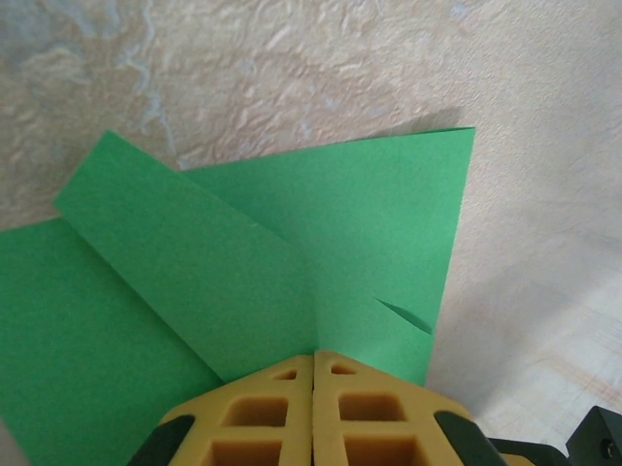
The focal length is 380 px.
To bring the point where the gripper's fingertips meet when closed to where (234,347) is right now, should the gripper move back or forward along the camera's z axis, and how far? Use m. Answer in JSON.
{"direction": "back", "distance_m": 0.020}

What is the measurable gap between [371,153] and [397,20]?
0.080 ft

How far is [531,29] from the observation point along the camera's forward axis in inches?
3.62

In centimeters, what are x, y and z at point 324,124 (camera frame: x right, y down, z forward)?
(0.3, -1.9, 6.9)

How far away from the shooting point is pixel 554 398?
0.255 meters

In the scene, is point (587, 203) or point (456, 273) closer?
point (456, 273)

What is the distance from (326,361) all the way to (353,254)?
0.024m

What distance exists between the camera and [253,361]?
78 millimetres

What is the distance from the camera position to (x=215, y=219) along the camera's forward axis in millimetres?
62

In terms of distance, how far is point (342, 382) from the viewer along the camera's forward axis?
0.074m

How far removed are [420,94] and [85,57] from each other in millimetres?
62

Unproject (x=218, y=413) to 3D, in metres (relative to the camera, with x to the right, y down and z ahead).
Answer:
(-0.015, 0.031, 0.065)

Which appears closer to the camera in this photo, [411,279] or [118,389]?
[118,389]

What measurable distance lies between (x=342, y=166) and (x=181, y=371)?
4.9 cm

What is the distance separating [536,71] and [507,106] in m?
0.013

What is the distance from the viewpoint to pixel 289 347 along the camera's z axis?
83 mm

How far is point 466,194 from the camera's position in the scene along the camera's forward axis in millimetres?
103

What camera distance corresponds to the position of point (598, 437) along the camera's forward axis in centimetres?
13.2

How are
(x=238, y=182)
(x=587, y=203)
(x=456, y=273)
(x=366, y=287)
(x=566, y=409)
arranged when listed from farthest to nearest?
(x=566, y=409)
(x=587, y=203)
(x=456, y=273)
(x=366, y=287)
(x=238, y=182)

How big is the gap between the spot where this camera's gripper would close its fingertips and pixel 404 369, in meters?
0.035

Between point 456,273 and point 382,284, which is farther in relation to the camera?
point 456,273

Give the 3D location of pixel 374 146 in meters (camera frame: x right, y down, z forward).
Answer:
(0.014, -0.017, 0.076)

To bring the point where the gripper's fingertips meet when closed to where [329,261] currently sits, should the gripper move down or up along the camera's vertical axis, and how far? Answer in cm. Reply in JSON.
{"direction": "up", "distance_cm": 2.8}

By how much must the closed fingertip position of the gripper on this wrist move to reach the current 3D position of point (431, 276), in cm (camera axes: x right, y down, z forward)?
(3.3, -2.2, 1.0)

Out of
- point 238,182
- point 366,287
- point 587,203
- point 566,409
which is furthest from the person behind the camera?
point 566,409

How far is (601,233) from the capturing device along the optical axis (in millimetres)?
179

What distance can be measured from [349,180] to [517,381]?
17.8 cm
